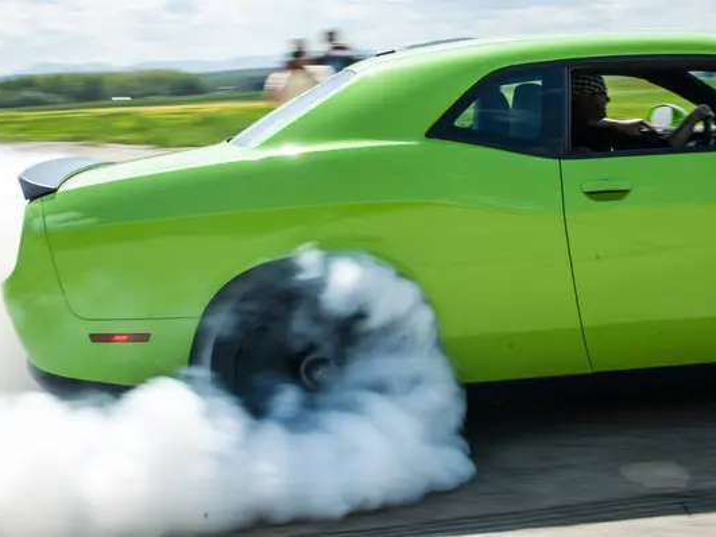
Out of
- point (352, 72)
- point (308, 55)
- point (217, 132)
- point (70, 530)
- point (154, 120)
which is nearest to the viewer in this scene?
point (70, 530)

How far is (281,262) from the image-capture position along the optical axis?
3905mm

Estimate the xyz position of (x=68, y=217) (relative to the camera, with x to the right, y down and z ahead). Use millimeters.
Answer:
(-996, -174, 3946)

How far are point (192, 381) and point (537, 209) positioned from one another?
1.33 m

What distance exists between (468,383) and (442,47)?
1.28 meters

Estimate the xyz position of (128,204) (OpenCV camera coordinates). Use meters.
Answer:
(-0.78, -0.22, 3.92)

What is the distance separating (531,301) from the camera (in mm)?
3972

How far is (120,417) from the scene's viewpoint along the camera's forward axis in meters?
3.87

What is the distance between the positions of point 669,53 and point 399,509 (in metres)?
1.94

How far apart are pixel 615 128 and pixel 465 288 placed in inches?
37.7

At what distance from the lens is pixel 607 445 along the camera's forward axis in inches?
165

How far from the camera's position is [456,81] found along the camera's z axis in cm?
410

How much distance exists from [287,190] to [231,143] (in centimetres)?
56

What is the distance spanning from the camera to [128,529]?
3541mm

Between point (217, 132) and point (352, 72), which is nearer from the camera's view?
point (352, 72)

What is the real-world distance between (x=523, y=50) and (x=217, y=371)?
160 centimetres

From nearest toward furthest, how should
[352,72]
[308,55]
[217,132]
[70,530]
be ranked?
[70,530] < [352,72] < [308,55] < [217,132]

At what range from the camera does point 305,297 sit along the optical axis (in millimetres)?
3994

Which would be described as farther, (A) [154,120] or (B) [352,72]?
(A) [154,120]

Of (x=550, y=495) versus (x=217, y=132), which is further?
(x=217, y=132)

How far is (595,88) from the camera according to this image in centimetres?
435

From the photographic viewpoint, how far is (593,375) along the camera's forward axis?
162 inches

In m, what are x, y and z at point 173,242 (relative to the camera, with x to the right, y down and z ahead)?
(-0.62, -0.09, 3.87)
